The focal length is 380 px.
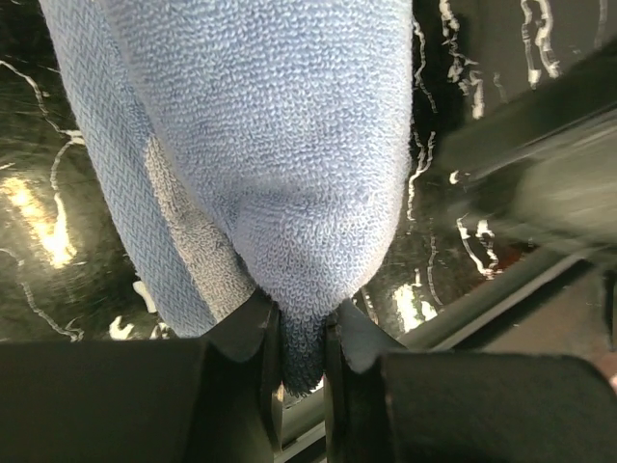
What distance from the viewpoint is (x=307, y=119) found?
92mm

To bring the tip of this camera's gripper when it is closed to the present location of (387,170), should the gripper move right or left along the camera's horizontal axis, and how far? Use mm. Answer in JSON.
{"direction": "right", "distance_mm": 22}

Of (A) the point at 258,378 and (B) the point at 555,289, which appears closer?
(A) the point at 258,378

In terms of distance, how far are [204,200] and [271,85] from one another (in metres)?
0.037

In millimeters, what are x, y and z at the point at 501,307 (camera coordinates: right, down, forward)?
(122, 46, 238)

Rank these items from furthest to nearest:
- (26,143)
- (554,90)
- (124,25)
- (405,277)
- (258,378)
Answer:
(405,277)
(554,90)
(26,143)
(124,25)
(258,378)

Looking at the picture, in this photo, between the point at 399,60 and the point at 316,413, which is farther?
the point at 316,413

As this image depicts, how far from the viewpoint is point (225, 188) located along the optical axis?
10.1cm

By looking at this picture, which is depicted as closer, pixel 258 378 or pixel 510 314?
pixel 258 378

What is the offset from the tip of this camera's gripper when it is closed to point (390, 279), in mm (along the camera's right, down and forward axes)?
(43, 3, 41)

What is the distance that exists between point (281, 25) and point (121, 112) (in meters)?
0.056

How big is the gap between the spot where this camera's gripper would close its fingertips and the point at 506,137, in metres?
0.101

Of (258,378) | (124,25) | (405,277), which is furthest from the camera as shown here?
(405,277)

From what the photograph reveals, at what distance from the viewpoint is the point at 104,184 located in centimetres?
12.0

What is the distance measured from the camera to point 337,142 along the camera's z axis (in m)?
0.093

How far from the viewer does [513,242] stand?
0.222 m

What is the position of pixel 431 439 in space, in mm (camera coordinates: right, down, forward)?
(12, 20, 36)

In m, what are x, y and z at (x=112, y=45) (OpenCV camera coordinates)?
(-0.055, -0.053, 0.103)

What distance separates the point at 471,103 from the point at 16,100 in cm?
18.3

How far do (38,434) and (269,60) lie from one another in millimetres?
82

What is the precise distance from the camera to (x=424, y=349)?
22.0cm

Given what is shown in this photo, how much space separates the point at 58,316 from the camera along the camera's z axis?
13.3 centimetres

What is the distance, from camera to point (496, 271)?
0.222m

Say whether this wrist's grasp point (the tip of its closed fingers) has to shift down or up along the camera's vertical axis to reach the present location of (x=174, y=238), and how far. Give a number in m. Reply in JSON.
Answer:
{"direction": "up", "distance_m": 0.018}

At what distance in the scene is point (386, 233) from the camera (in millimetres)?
105

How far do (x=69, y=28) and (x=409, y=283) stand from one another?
6.75 inches

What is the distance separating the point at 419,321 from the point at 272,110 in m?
0.157
